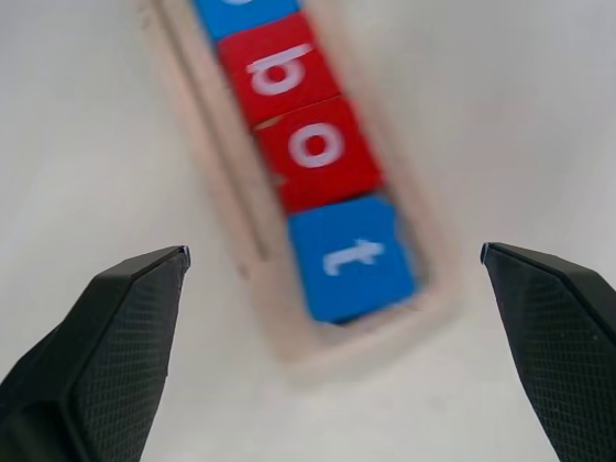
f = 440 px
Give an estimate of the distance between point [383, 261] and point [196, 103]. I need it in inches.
3.3 inches

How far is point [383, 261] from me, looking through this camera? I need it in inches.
4.5 inches

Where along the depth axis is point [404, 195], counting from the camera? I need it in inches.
5.5 inches

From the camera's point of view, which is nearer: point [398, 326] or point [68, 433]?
point [68, 433]

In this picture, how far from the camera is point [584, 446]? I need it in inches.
2.7 inches

